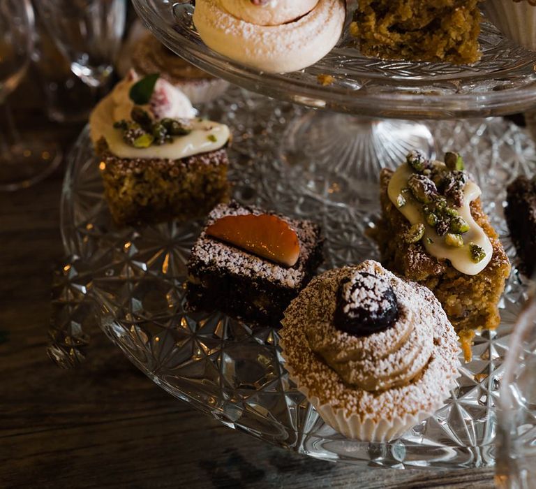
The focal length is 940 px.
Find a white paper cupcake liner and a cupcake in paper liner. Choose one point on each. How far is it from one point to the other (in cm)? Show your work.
White paper cupcake liner: pixel (367, 423), depth ≈ 36.3 cm
Cupcake in paper liner: pixel (370, 351), depth ≈ 36.5 cm
Difference in the image plane ≈ 2.8 cm
Depth difference = 36.5 - 36.3 = 0.2 cm
Total distance = √(difference in the image plane² + depth difference²) = √(2.8² + 0.2²) = 2.8 cm
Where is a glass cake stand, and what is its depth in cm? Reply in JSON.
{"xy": [249, 353], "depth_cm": 41.9}
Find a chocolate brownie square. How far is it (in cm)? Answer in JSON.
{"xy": [248, 272], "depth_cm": 41.2}
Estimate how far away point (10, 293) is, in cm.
47.8
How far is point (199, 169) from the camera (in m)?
0.454
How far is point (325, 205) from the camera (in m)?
0.494
